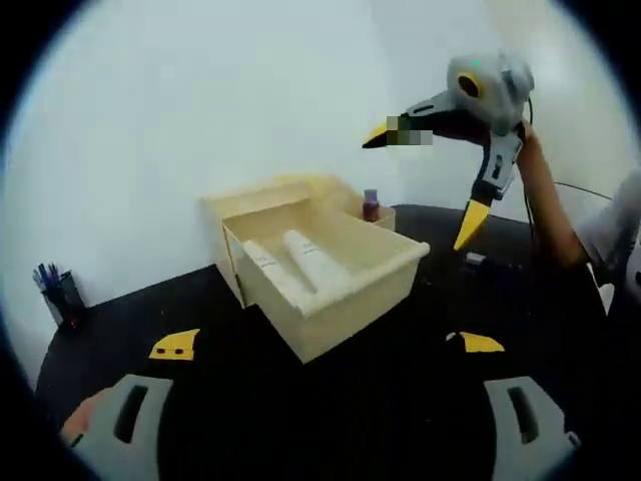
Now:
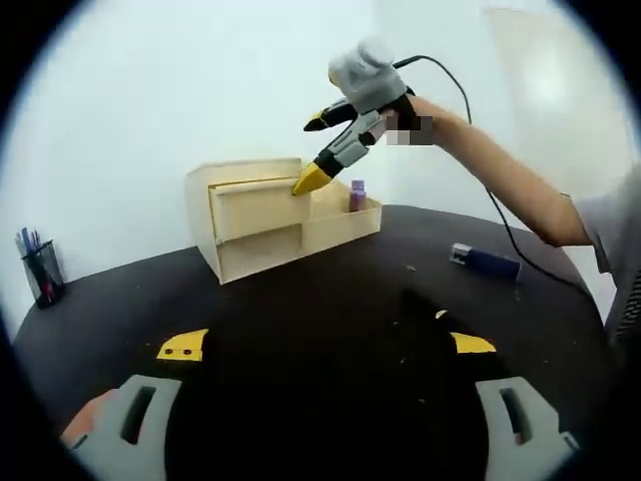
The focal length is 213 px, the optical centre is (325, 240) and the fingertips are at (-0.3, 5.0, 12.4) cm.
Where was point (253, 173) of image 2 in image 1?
[265, 202]
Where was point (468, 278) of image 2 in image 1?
[480, 289]
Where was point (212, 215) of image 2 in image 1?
[228, 246]
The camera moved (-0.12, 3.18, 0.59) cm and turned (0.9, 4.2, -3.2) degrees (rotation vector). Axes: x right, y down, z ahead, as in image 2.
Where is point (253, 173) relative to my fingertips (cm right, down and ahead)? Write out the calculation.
Match in image 1: (265, 202)
Lens distortion: too large to triangulate
Depth by eye: about 23.8 cm
Right of the camera: about -8.6 cm
Down from the camera: about -8.0 cm
Offset = (right, down, depth) - fingertips = (-8.6, -8.0, 23.8) - (-0.3, 5.0, 12.4) = (-8.3, -13.0, 11.4) cm
If I closed now, would that point be between the fingertips? no
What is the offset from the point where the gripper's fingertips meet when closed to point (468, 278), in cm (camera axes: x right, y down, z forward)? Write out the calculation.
Match in image 1: (480, 289)
Lens distortion: too large to triangulate
Depth by eye: about 23.6 cm
Right of the camera: about 19.2 cm
Down from the camera: about 5.1 cm
Offset = (right, down, depth) - fingertips = (19.2, 5.1, 23.6) - (-0.3, 5.0, 12.4) = (19.5, 0.1, 11.2) cm
If I closed now, would that point be between the fingertips? no
